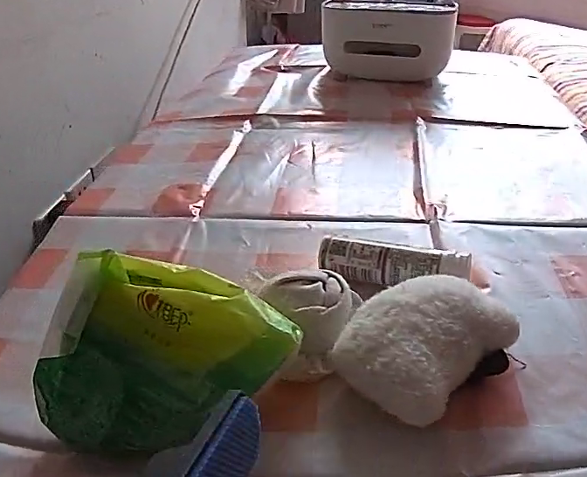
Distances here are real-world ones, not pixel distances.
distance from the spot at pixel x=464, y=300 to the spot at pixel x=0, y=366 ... 30.3 cm.
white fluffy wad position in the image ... x=419, y=344
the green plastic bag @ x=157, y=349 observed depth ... 26.0 cm.
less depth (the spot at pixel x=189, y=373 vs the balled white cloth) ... The spot at pixel x=189, y=373.
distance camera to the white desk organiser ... 73.2 cm.
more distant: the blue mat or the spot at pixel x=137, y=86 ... Blue mat not visible.
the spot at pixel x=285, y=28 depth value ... 199.2 cm.
